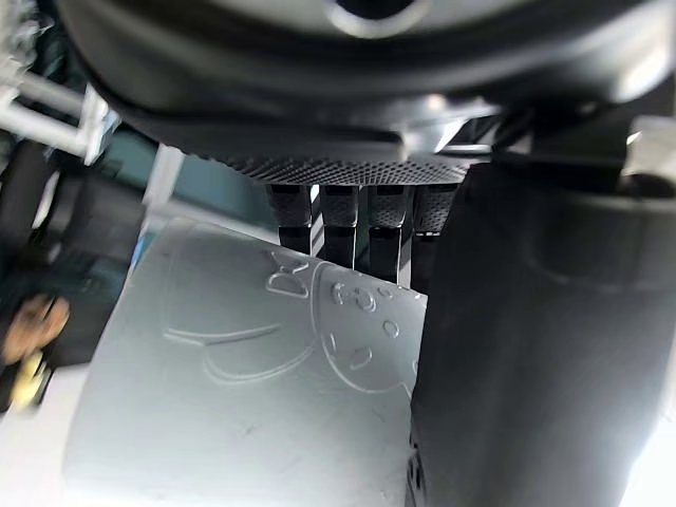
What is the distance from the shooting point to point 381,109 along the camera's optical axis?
50mm

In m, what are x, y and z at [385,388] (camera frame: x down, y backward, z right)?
(0.027, -0.071, 0.008)

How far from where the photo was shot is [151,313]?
0.070 m

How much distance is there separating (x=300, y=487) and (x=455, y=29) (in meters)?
0.078

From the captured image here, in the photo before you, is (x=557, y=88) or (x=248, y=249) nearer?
(x=557, y=88)

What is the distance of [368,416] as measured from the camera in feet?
0.219

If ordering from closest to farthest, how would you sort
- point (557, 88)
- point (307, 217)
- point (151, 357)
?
1. point (557, 88)
2. point (151, 357)
3. point (307, 217)

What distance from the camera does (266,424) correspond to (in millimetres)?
62

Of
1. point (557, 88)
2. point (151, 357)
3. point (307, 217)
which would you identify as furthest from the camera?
point (307, 217)

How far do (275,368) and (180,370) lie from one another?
0.062 ft

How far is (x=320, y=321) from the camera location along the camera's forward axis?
7.6 centimetres

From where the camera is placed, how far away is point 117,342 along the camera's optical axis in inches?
2.59

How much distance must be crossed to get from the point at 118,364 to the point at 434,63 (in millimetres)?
78

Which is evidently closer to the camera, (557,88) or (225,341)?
(557,88)

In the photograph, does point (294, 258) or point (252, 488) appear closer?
point (252, 488)

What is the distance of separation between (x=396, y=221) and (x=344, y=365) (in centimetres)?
7.8

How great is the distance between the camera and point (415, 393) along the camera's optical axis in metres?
0.070

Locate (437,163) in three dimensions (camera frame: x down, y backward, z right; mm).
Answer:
(-21, -63, 17)

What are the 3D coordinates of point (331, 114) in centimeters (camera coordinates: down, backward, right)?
(-2.5, -5.1, -0.3)

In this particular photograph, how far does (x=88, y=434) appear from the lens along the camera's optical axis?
0.058 meters

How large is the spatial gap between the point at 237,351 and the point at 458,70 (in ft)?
0.214

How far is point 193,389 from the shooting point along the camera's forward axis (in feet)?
0.207
